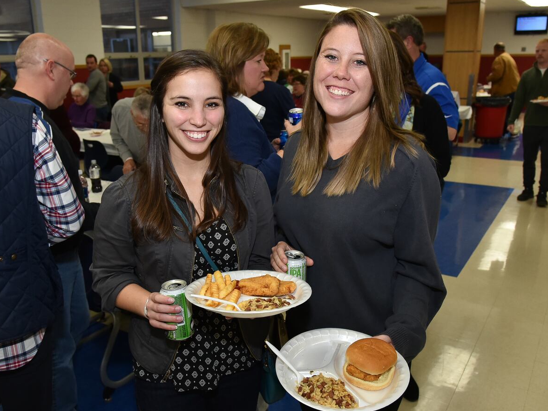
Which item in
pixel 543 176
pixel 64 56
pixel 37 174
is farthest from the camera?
pixel 543 176

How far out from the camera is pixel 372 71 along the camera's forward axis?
4.36 ft

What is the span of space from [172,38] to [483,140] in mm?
8135

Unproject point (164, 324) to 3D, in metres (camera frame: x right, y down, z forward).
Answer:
(-0.29, 0.31, 1.24)

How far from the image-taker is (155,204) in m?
1.36

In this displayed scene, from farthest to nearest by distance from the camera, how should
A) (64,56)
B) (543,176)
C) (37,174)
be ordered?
1. (543,176)
2. (64,56)
3. (37,174)

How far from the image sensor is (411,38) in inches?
131

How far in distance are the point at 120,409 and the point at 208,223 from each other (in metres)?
1.63

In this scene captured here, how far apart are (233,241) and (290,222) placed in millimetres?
190

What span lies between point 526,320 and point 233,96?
260 cm

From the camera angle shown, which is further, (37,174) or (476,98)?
(476,98)

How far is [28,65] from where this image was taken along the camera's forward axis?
7.16 feet

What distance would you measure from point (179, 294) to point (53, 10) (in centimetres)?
1001

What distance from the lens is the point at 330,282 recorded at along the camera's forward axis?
4.70 feet

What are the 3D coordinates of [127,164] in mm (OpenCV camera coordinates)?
(-1228, -347, 3980)

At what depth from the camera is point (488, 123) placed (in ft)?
32.3

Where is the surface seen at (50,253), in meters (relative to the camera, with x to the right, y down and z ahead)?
(-0.77, 0.17, 1.63)

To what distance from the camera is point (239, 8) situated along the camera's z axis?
13.2m

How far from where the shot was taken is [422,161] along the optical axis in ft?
4.38

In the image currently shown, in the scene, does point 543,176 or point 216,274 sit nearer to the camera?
point 216,274

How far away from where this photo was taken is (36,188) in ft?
5.32

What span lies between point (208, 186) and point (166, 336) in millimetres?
465

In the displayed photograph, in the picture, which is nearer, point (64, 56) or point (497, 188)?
point (64, 56)
